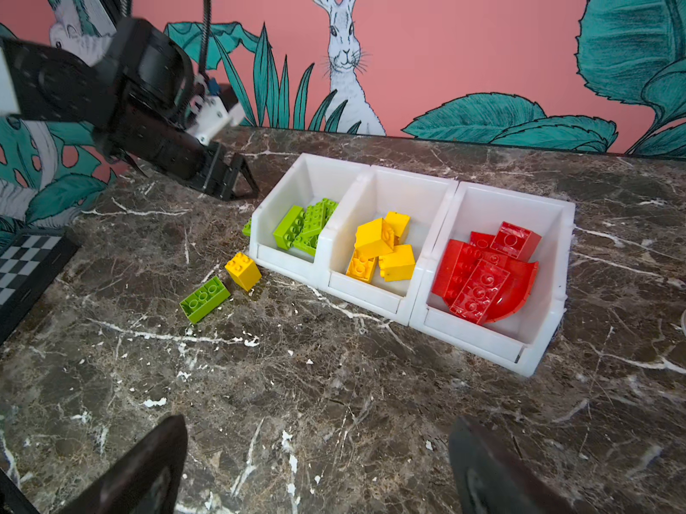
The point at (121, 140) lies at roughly 298 millimetres from the camera.
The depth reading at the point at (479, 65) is 504 millimetres.
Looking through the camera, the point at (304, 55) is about 584 millimetres away.
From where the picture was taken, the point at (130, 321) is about 410 millimetres away.
